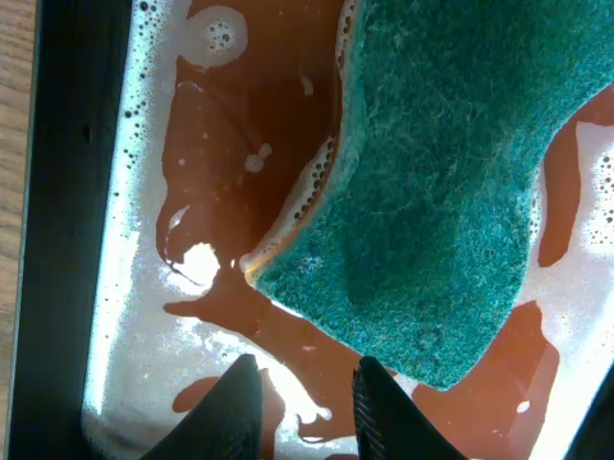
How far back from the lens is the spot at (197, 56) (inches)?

4.4 in

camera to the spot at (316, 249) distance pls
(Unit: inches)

4.2 in

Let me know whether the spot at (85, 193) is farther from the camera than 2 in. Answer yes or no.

yes

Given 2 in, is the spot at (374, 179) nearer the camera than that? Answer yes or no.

no

